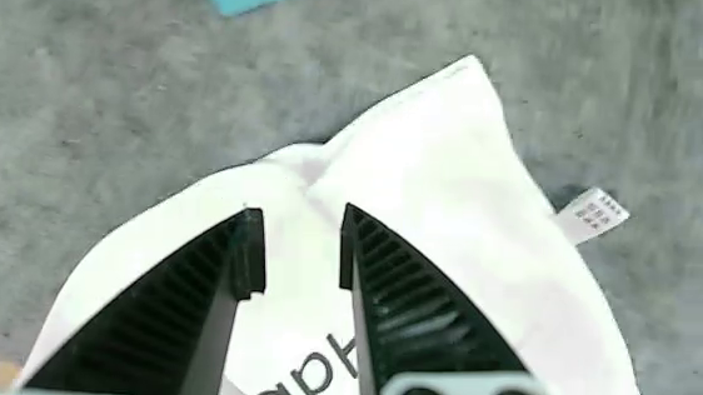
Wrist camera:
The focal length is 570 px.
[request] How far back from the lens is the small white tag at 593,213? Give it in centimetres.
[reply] 16.1 cm
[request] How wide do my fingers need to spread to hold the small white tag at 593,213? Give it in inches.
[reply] 0.6 in
